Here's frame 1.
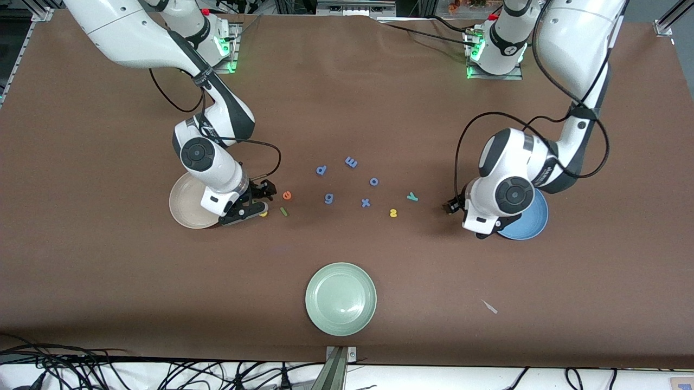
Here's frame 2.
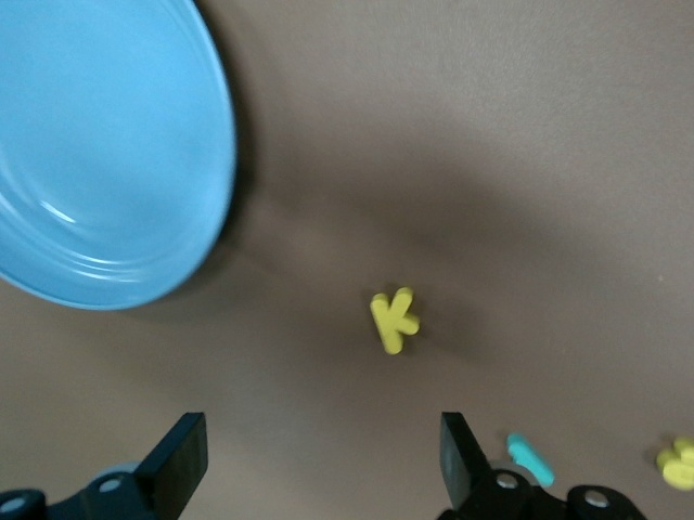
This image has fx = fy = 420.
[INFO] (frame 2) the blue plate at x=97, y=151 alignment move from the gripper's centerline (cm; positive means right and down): [-12.6, -11.8]
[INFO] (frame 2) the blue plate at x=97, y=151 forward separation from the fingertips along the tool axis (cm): 7.2
